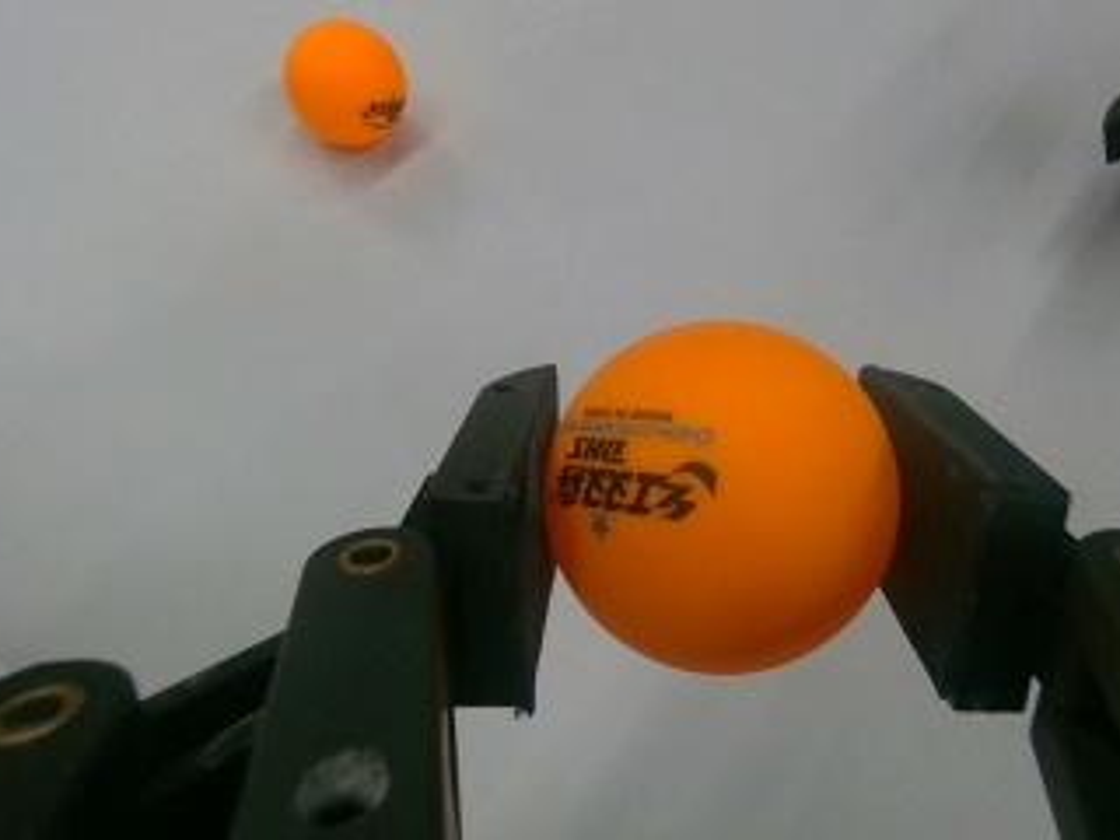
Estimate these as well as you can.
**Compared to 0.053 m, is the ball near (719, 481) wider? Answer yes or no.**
No

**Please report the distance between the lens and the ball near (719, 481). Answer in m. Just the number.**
0.080

